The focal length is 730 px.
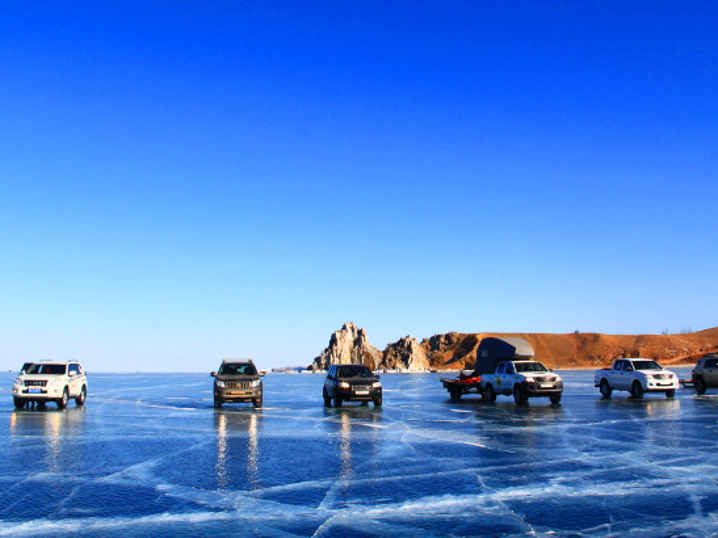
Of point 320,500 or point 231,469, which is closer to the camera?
point 320,500

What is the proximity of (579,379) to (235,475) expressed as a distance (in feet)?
194

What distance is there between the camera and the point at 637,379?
3499cm

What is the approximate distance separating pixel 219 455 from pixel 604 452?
8142 millimetres

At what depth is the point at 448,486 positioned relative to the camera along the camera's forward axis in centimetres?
1139

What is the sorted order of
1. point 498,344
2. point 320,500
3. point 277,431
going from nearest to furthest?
1. point 320,500
2. point 277,431
3. point 498,344

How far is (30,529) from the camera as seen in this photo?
29.0ft

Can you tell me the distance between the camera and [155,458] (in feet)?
49.1

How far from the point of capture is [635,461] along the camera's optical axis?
13.9 metres

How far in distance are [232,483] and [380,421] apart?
1236cm

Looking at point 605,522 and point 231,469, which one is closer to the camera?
point 605,522

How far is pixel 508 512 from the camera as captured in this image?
9.45 metres

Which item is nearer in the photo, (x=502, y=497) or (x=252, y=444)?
(x=502, y=497)

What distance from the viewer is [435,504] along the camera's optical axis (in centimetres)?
997

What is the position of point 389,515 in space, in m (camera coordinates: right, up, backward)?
(0.39, -3.20, -9.38)

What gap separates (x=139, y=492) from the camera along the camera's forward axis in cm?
1116

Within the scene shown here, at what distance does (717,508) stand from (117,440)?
46.4 feet

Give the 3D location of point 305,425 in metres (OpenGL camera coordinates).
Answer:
(-1.63, -4.79, -22.17)

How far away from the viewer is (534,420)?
2334 centimetres

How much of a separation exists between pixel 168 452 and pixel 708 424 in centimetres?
1544

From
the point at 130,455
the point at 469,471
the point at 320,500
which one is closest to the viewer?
the point at 320,500

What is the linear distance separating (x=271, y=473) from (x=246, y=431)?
309 inches

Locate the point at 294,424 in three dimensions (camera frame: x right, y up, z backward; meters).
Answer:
(-1.99, -4.85, -22.64)
